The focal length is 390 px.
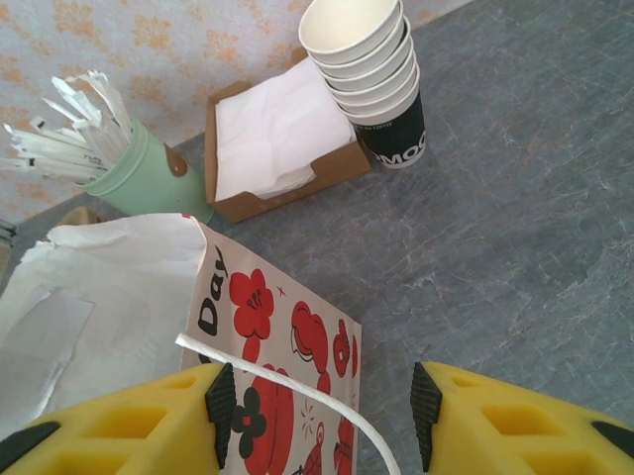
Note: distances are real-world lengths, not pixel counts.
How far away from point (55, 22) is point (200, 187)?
0.283 meters

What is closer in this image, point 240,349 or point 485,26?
point 240,349

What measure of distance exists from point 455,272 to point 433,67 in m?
0.288

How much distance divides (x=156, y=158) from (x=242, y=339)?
350mm

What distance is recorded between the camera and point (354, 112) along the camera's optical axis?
377 mm

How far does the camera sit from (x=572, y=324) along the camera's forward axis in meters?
0.323

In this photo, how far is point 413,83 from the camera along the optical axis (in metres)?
0.362

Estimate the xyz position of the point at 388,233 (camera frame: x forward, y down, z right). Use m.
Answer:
(0.431, -0.001, 0.075)

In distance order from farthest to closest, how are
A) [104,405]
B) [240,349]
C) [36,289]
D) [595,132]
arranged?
[595,132] → [36,289] → [240,349] → [104,405]

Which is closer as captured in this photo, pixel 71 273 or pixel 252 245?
pixel 71 273

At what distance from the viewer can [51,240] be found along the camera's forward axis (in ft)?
0.738

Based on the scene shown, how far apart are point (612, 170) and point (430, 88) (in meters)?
0.228

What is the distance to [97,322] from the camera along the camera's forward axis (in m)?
0.261

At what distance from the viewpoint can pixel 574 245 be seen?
1.141 ft

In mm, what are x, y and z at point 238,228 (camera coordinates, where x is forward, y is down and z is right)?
(529, -8, -113)

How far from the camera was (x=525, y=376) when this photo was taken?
12.63 inches

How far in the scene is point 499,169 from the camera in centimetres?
40.9
